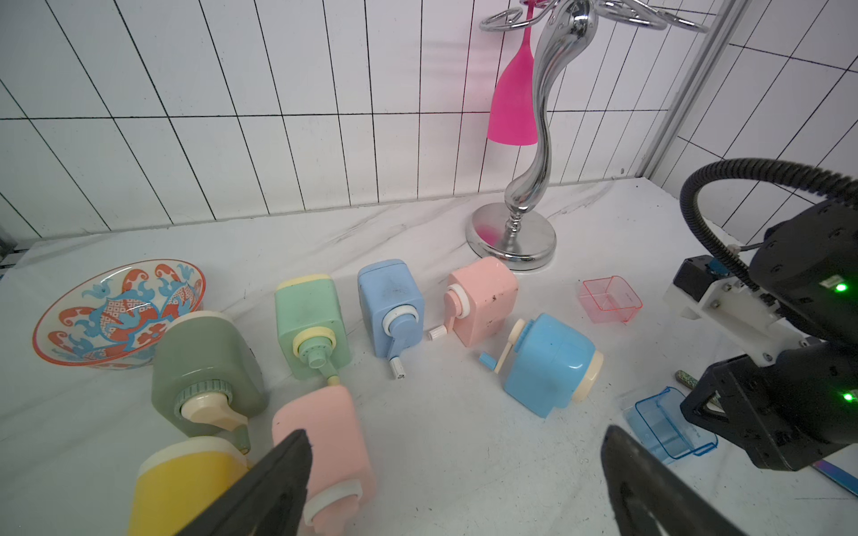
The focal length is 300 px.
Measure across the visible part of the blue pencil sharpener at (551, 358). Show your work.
True size: about 8.7 cm
Opposite edges: (512, 395), (579, 333)
Apparent size = sqrt((579 - 512)^2 + (395 - 333)^2) = 91 px
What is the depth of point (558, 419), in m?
0.299
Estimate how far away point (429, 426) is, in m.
0.280
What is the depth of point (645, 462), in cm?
7.5
